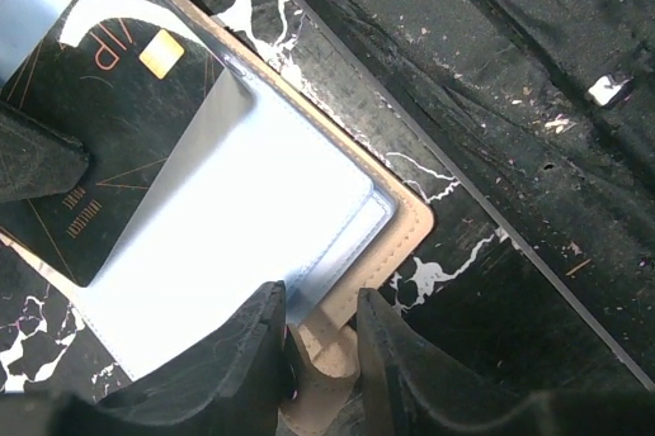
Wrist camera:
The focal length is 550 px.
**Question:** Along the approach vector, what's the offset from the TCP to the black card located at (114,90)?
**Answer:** 5.0 centimeters

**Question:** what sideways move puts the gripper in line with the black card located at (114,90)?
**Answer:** left by 5.9 centimeters

